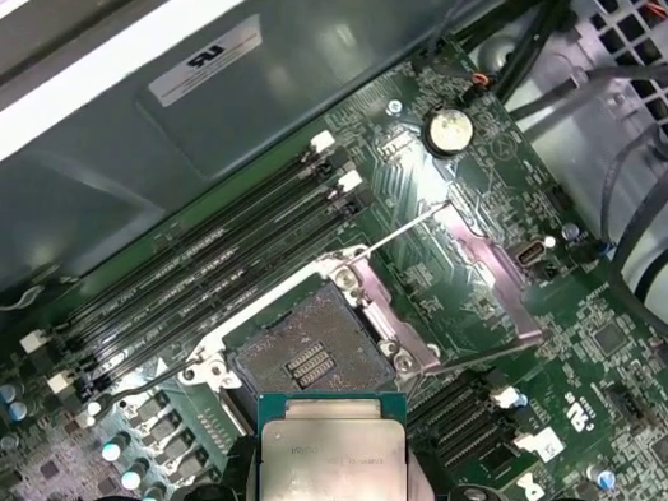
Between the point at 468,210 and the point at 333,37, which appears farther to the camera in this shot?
the point at 468,210

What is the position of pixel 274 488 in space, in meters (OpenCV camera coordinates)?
(-0.017, 0.070, 0.146)

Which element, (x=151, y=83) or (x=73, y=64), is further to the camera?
(x=151, y=83)

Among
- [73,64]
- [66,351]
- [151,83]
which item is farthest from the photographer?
[66,351]

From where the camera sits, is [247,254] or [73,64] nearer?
[73,64]

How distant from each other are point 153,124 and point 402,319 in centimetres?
13.7

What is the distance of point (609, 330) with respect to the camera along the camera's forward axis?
0.245 m

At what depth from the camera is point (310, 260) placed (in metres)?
0.230

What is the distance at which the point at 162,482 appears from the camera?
0.723ft

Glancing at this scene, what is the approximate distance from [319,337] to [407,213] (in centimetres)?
7.0

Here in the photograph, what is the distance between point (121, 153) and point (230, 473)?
3.53 inches

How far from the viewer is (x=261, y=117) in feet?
0.624

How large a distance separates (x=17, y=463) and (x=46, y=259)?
4.13 inches

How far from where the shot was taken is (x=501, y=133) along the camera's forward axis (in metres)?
0.244

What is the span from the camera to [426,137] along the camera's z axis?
0.237 m

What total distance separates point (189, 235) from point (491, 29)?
0.600 feet

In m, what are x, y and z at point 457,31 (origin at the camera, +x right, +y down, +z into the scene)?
(0.061, -0.109, 0.255)

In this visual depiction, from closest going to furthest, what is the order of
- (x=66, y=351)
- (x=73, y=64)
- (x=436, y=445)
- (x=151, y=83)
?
(x=73, y=64) → (x=151, y=83) → (x=66, y=351) → (x=436, y=445)

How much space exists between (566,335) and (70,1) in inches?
9.36

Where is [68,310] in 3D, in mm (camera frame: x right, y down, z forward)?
(-119, 27, 218)

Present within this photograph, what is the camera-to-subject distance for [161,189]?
187mm

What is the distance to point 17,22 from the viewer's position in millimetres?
75

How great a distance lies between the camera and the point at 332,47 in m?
0.167
